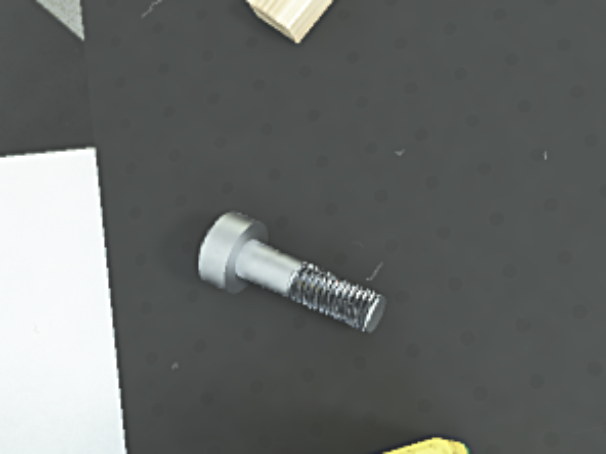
Taking 10 cm as the threshold, is the bolt near x=248, y=258 beyond it from the camera? Yes or no? Answer: Yes
Camera-to-point at x=140, y=17 range, in centimetres? Number only. Answer: 30.6
Please verify whether the lens is less than 40 cm from the point at x=283, y=189. Yes or no? Answer: Yes
Tell me how far into the scene the point at x=232, y=397 sits, measured from the camera. Answer in centimetres. Number only. Answer: 25.8
